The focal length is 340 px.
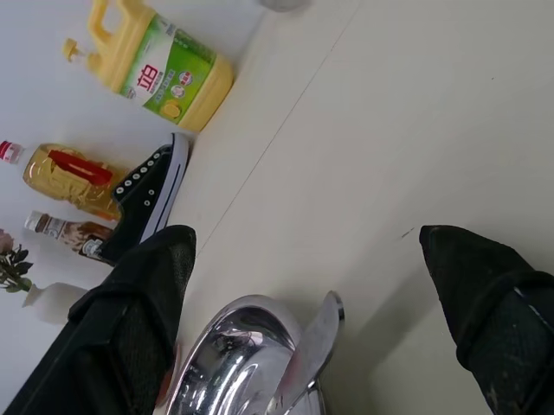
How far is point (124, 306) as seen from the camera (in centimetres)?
6.2

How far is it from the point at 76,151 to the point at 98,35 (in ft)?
0.690

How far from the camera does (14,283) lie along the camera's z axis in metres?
0.641

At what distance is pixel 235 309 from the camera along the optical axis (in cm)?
16.9

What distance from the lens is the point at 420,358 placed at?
0.105 meters

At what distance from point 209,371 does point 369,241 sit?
0.119 metres

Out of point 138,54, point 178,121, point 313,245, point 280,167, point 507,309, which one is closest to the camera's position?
point 507,309

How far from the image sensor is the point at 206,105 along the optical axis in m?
0.573

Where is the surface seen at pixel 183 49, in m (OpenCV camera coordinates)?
(-0.137, -0.242, 0.513)

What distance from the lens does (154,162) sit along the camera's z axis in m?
0.582

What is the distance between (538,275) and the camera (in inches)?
2.49

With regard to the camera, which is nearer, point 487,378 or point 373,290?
point 487,378

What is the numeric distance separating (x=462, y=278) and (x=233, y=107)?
0.454 metres

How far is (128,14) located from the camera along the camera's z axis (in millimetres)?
476

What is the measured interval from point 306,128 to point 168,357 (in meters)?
0.211

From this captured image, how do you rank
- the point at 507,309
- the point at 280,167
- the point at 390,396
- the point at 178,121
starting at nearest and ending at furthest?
the point at 507,309, the point at 390,396, the point at 280,167, the point at 178,121

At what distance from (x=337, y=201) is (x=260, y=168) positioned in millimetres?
133

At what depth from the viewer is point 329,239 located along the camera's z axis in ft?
0.578

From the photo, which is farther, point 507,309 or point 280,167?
point 280,167

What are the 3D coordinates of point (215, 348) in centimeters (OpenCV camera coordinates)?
(-3.2, 7.9, 19.1)

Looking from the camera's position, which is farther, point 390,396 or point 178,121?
point 178,121

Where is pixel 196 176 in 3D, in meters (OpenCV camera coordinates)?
(-0.116, -0.047, 0.511)

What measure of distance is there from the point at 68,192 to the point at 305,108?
516 millimetres
